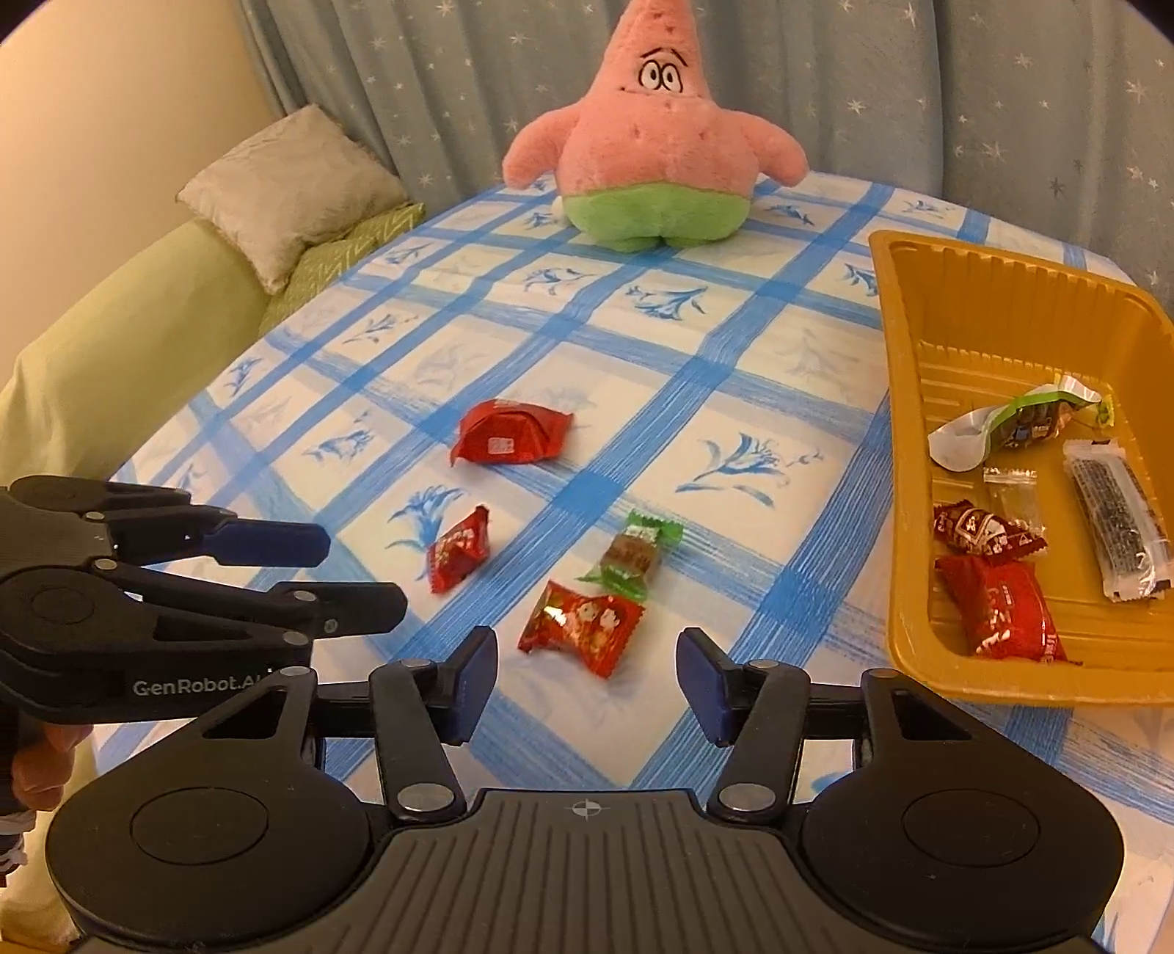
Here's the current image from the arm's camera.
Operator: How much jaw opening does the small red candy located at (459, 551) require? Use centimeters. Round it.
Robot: I'd put it at 2 centimeters.
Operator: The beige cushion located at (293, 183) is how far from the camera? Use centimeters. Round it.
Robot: Estimated at 96 centimeters.
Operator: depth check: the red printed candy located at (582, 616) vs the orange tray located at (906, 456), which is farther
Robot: The red printed candy sits farther back.
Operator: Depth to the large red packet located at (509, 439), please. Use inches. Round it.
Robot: Roughly 11 inches from the viewpoint.
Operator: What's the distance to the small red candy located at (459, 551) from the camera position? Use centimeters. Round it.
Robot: Estimated at 25 centimeters.
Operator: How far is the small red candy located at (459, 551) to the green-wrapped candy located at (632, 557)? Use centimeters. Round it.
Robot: Roughly 8 centimeters in a straight line.
